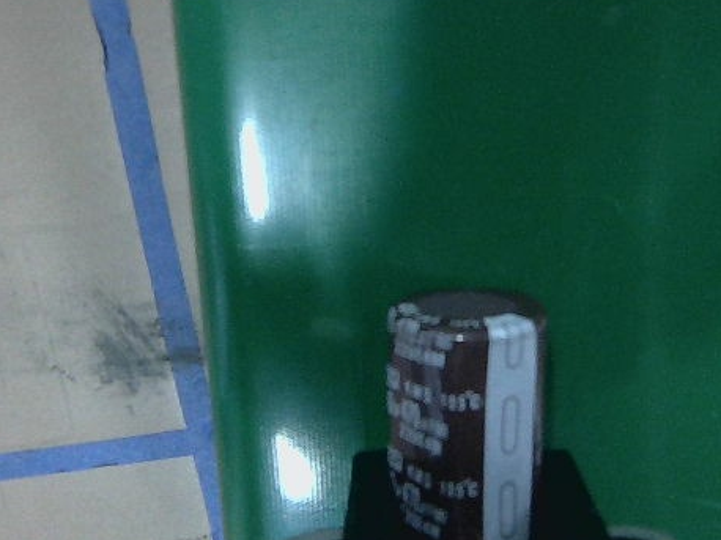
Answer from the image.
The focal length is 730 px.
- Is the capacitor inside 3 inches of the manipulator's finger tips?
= yes
